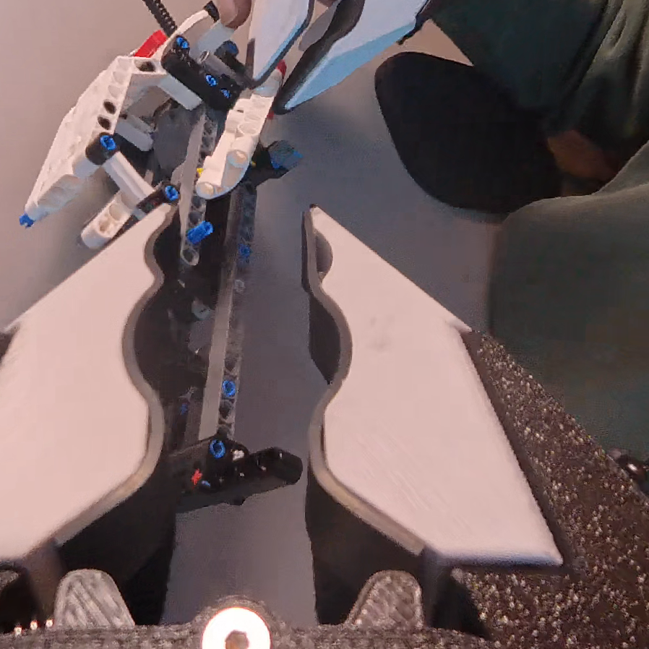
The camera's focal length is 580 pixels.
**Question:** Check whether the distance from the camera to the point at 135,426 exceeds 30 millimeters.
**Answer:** yes

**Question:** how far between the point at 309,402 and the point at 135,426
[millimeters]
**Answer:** 209 millimeters

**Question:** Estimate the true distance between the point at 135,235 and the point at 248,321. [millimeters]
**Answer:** 161 millimeters

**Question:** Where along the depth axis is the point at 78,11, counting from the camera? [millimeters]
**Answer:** 271 millimeters

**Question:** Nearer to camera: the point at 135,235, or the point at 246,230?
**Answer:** the point at 135,235

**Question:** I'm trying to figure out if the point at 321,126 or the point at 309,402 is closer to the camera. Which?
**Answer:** the point at 309,402

